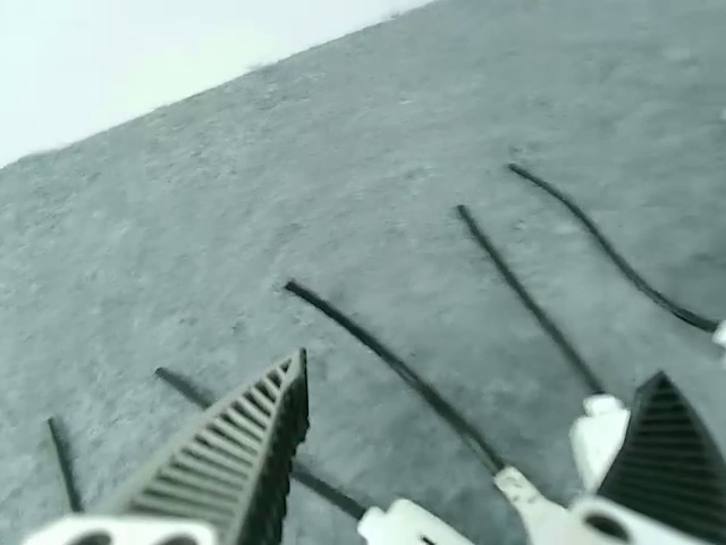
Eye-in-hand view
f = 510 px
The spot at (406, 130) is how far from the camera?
28.8 centimeters
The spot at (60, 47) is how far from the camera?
35.6 centimeters
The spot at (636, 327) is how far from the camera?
21.4 centimeters
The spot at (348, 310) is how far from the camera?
23.7 centimeters
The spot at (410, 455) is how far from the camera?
20.3 centimeters
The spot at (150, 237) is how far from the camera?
27.4 centimeters
